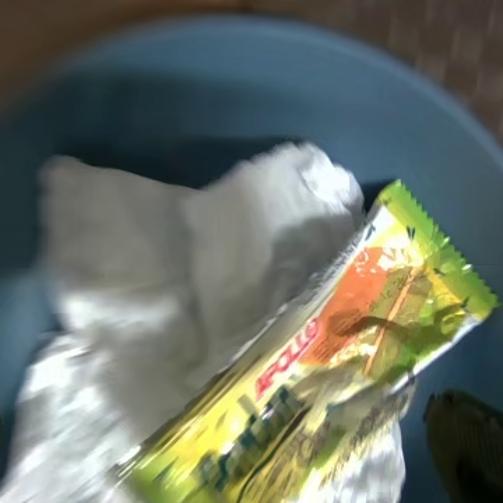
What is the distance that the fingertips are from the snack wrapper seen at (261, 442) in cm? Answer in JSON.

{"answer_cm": 5.2}

